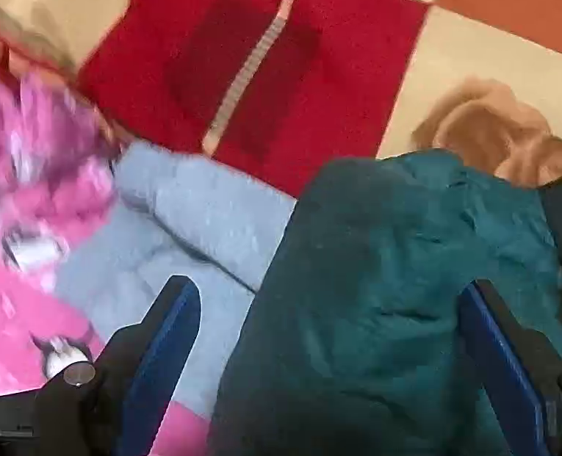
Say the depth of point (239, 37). 14.7 inches
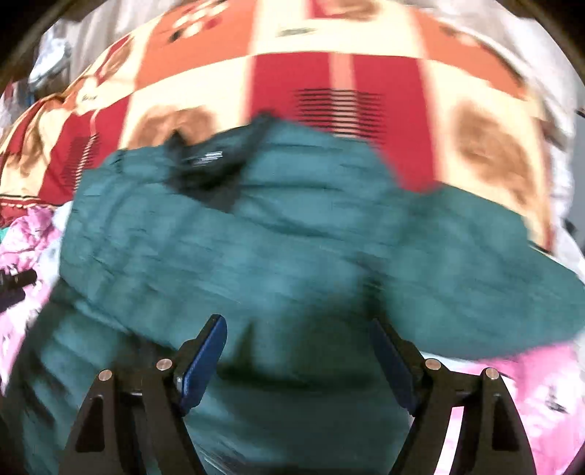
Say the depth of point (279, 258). 8.4 inches
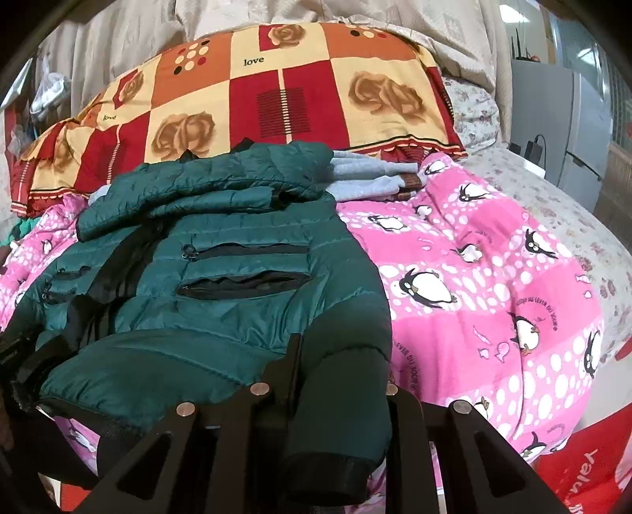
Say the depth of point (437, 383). 5.6 inches
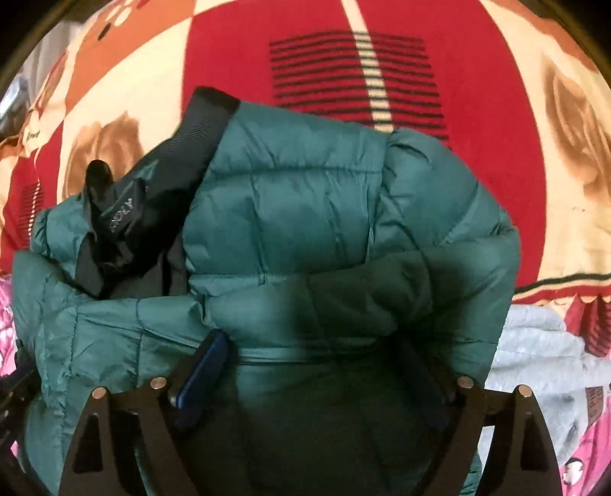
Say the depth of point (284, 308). 3.6 inches
